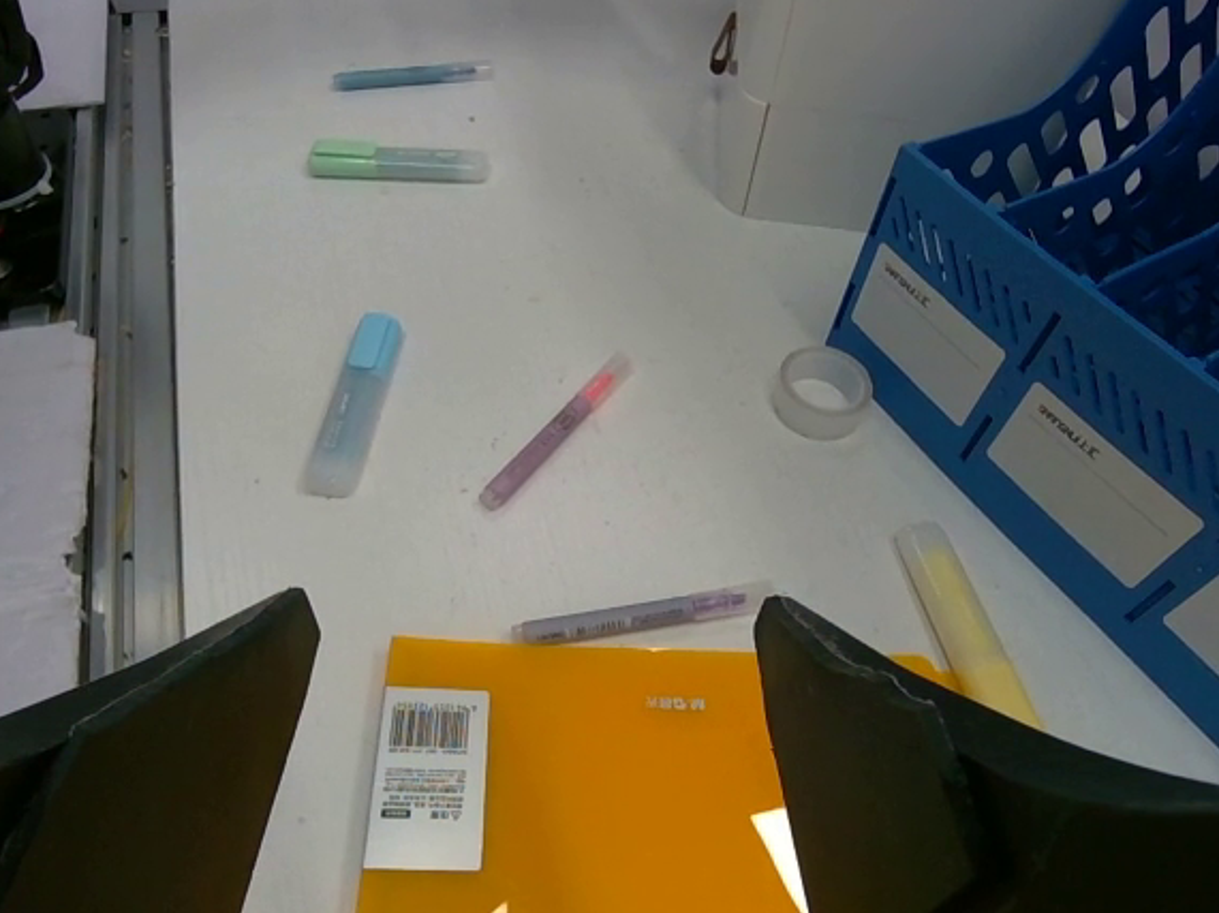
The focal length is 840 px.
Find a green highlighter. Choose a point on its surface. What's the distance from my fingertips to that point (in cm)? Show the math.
Where the fingertips would meet: at (534, 617), depth ≈ 14.9 cm
Green highlighter: at (338, 159), depth ≈ 54.9 cm
Forward = object depth - fingertip depth = 54.9 - 14.9 = 40.0 cm
Right of the fingertips ≈ -14.6 cm
Down from the fingertips ≈ -25.7 cm
Total distance = √(forward² + right² + down²) = √(40.0² + (-14.6)² + (-25.7)²) = 49.7 cm
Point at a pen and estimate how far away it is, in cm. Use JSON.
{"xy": [510, 480], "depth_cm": 41.1}
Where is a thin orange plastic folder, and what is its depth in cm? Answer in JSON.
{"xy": [627, 901], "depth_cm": 30.5}
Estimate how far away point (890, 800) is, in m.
0.092
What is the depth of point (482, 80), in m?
0.635
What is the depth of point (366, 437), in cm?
42.3
